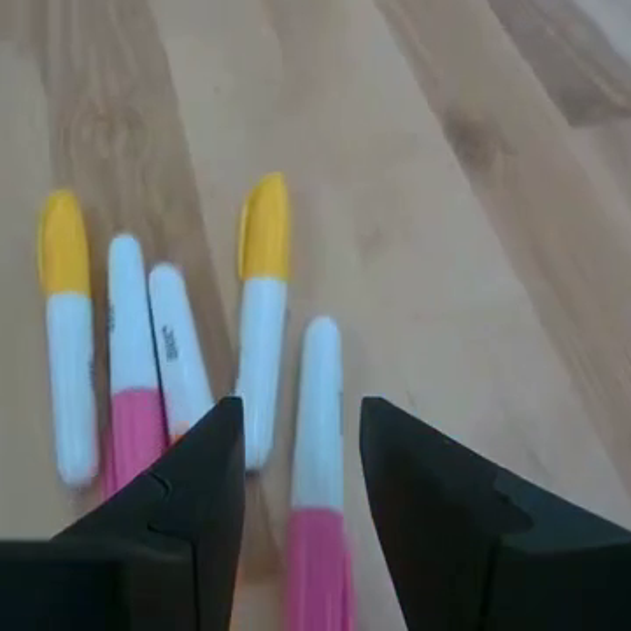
Operator: Work out how far the gripper fingertips are from the pink-capped marker at <321, 588>.
Robot: 1.6 inches.
